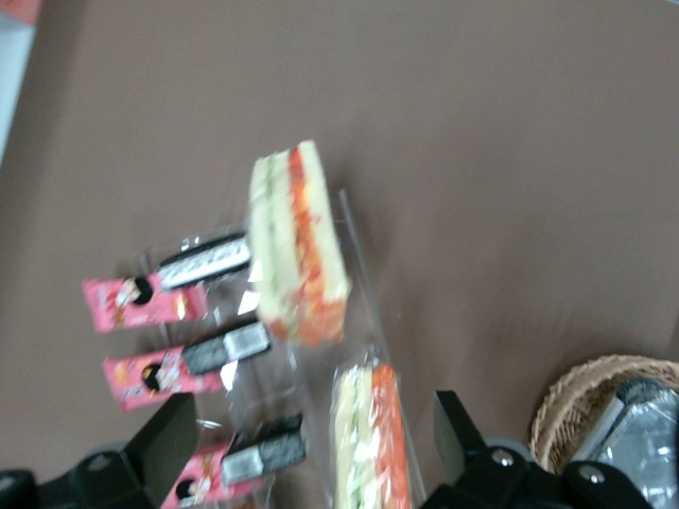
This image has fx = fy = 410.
Estimate how much forward motion is left before the fingertips draw level with the pink snack packets @ (144,303).
roughly 25.1 cm
What lateral offset separates the pink snack packets @ (144,303) from the gripper's fingertips?
left by 19.2 cm
